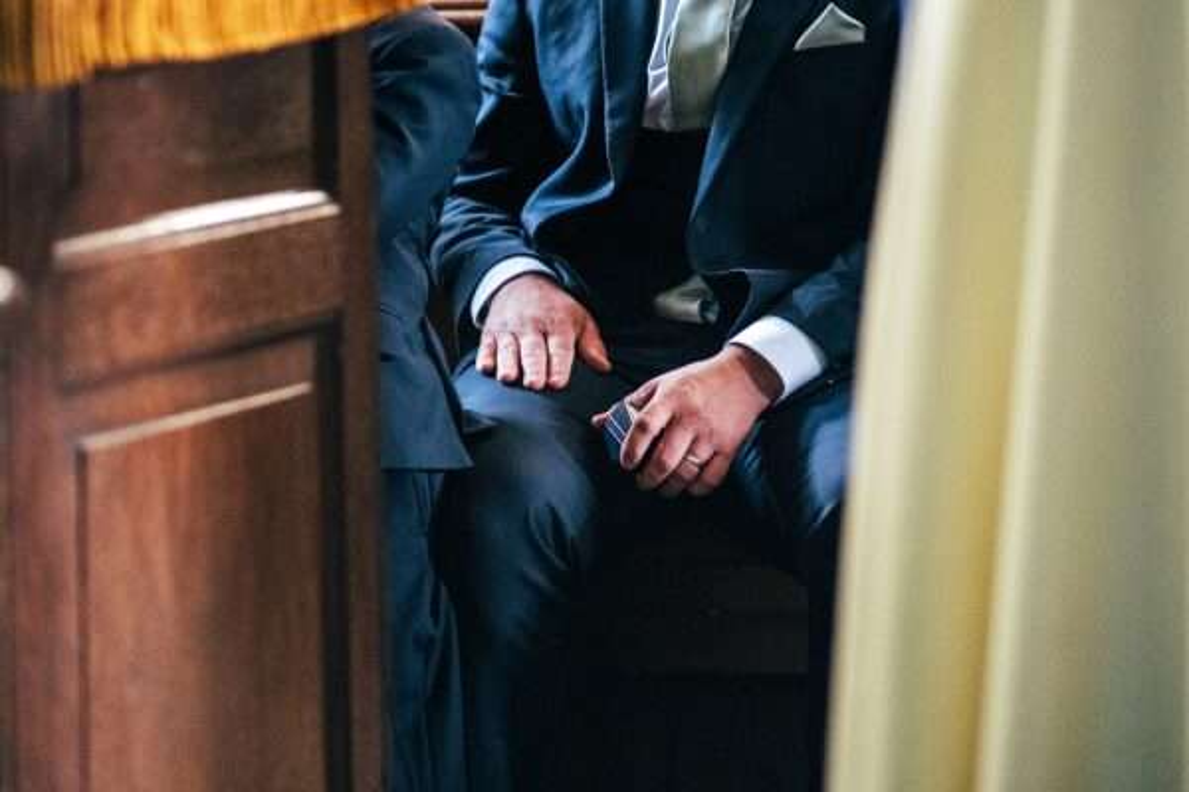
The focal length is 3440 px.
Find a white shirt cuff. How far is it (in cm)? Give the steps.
Location: (783, 351)
Opposite edges: (748, 325), (817, 377)
Size in pixels = sqrt((817 - 748)**2 + (377 - 325)**2) = 86 px
Physical size ~ 7.8 cm
Depth = focal length * physical size / size in pixels = 3440 * 7.8 / 86 = 312.0 cm
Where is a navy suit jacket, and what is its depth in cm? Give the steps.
Location: (409, 226)
Opposite edges: (413, 468), (425, 8)
Size in pixels = sqrt((425 - 413)**2 + (468 - 8)**2) = 460 px
Physical size ~ 38.4 cm
Depth = focal length * physical size / size in pixels = 3440 * 38.4 / 460 = 287.2 cm
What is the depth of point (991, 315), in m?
2.480
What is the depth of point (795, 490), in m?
3.058
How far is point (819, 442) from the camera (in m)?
3.078
